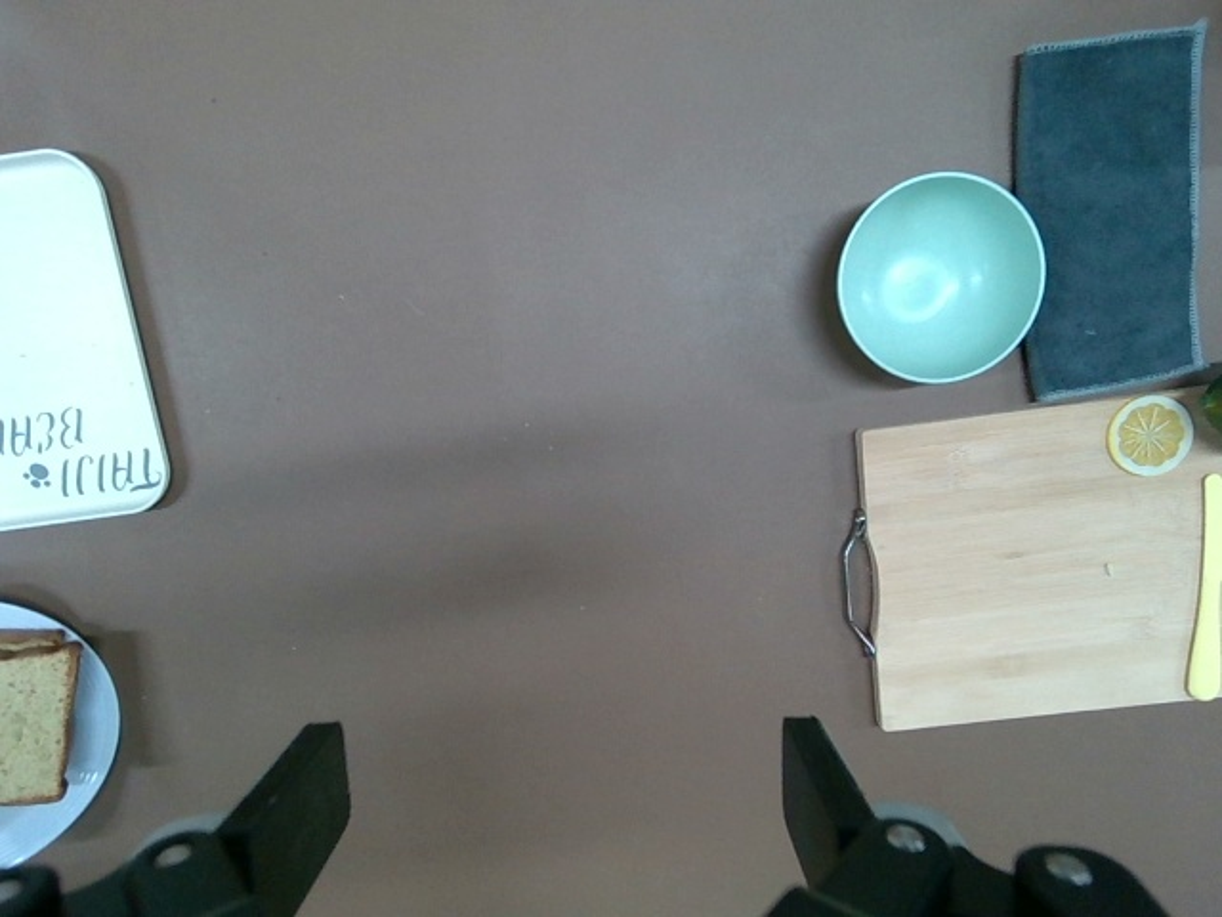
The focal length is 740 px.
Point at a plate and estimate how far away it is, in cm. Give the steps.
Pixel: (83, 449)
Edge pixels: (84, 165), (84, 518)
Span in pixels = 518 - 165 = 353 px
Physical span ≈ 26.2 cm
Depth = focal length · physical span / span in pixels = 740 · 26.2 / 353 = 54.9 cm
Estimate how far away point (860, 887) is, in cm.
9.3
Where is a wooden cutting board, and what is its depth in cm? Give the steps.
Pixel: (1037, 572)
Edge pixels: (1032, 408), (1063, 712)
Span in pixels = √((1063 - 1032)² + (712 - 408)²) = 306 px
Physical span ≈ 23.7 cm
Depth = focal length · physical span / span in pixels = 740 · 23.7 / 306 = 57.3 cm
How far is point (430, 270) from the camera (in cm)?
53.4
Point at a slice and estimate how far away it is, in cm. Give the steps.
Pixel: (35, 677)
Edge pixels: (41, 648), (41, 801)
Span in pixels = 801 - 648 = 153 px
Physical span ≈ 11.0 cm
Depth = focal length · physical span / span in pixels = 740 · 11.0 / 153 = 53.2 cm
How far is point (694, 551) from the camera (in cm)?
56.1
